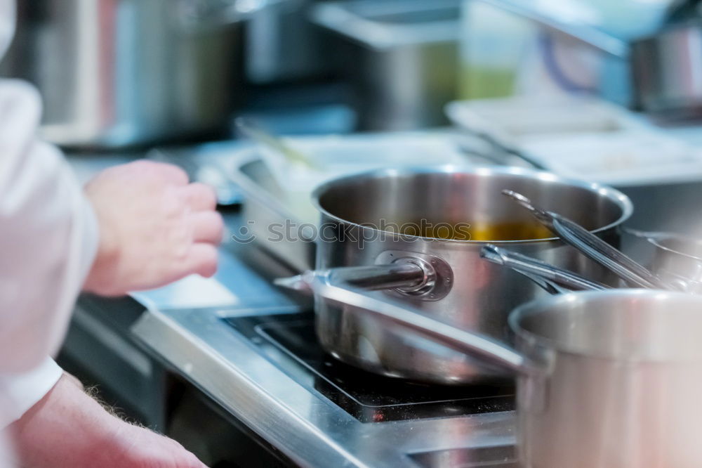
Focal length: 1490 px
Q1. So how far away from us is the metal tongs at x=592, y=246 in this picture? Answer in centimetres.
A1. The metal tongs at x=592, y=246 is at a depth of 108.3 cm.

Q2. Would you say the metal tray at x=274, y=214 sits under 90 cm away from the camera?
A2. no

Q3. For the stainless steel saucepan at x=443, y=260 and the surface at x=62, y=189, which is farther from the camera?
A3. Of the stainless steel saucepan at x=443, y=260 and the surface at x=62, y=189, the one sitting further away is the stainless steel saucepan at x=443, y=260.

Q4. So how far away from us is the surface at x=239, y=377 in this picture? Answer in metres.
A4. Relative to the camera, the surface at x=239, y=377 sits at a depth of 1.142 m.

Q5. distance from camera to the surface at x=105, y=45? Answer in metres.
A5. Seen from the camera, the surface at x=105, y=45 lies at a depth of 1.766 m.

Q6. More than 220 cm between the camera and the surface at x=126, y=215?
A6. no

